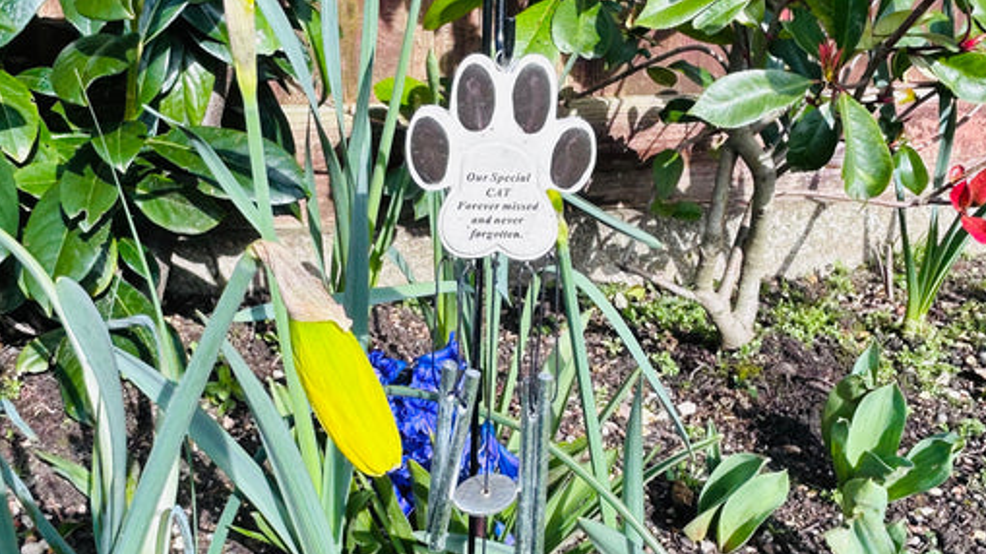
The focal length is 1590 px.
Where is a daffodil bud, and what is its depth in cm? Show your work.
Pixel: (334, 367)
Edge pixels: (274, 243), (384, 471)
Apparent span = √((384 - 274)² + (471 - 243)²) = 253 px
Real span ≈ 11.2 cm
Depth = focal length · real span / apparent span = 1590 · 11.2 / 253 = 70.4 cm
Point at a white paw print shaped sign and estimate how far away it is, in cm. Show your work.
Pixel: (500, 157)
Edge pixels: (496, 252), (504, 66)
Apparent span = √((504 - 496)² + (252 - 66)²) = 186 px
Real span ≈ 9.5 cm
Depth = focal length · real span / apparent span = 1590 · 9.5 / 186 = 81.2 cm
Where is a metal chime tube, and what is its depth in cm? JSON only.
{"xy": [533, 465], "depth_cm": 83.9}
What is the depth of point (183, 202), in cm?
120.0
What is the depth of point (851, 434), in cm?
111.3
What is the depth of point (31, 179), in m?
1.155
